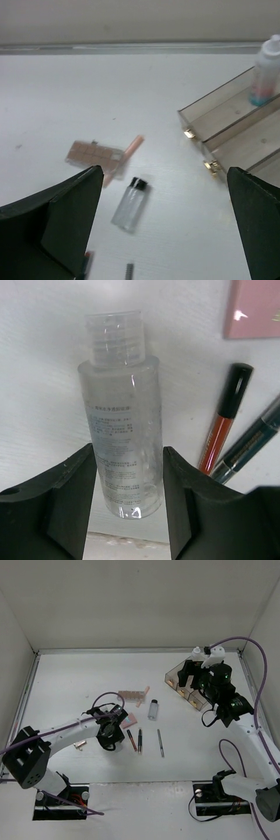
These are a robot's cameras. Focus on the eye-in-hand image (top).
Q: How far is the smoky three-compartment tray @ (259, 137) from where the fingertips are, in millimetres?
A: 344 millimeters
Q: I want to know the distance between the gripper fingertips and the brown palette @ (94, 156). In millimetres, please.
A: 354 millimeters
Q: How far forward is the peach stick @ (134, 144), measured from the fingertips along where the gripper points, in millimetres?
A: 224 millimeters
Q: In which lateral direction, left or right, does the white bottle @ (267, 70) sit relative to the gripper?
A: right
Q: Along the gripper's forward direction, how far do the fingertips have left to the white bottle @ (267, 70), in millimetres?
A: 247 millimeters
